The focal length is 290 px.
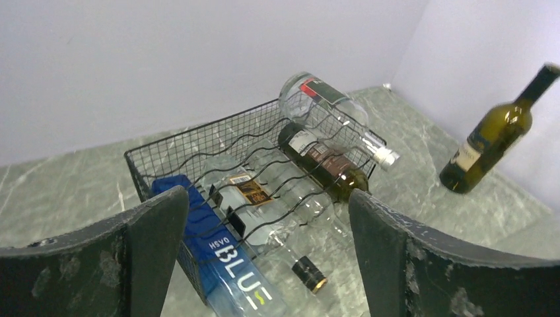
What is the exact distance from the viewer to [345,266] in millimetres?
479

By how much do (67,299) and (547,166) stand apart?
919 mm

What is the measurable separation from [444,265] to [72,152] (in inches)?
26.68

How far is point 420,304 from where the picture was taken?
7.7 centimetres

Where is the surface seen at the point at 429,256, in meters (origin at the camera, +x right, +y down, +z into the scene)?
(0.039, 0.025, 0.073)

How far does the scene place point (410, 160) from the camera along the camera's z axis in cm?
69.9

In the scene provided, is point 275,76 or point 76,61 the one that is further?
point 275,76

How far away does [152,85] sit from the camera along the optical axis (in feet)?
1.875

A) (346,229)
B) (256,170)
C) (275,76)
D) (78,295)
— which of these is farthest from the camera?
(275,76)

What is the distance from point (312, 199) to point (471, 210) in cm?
37.1

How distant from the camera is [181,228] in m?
0.139

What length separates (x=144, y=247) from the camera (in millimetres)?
99

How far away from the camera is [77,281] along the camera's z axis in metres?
0.066

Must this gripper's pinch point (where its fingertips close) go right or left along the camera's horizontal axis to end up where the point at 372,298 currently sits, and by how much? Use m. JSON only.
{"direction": "right", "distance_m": 0.043}

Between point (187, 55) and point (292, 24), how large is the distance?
9.66 inches

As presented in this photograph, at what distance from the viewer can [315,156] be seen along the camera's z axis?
1.813ft

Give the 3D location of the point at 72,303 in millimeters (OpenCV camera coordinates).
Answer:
(-48, 33, 65)

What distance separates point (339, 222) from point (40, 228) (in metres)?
0.503

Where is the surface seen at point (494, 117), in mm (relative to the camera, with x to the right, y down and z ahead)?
(406, -81, 530)

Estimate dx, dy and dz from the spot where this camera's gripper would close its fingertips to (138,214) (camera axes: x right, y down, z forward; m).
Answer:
(-0.045, 0.002, -0.047)

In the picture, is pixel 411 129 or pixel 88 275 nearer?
pixel 88 275

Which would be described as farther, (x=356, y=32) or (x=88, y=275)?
(x=356, y=32)

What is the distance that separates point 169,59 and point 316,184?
376 mm

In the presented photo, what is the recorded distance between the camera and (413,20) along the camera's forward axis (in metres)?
0.829

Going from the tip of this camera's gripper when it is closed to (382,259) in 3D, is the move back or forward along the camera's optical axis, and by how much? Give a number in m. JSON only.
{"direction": "back", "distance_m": 0.045}

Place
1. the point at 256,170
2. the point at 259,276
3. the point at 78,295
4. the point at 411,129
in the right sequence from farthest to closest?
the point at 411,129
the point at 256,170
the point at 259,276
the point at 78,295

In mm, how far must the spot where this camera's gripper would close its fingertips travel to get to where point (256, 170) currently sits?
437
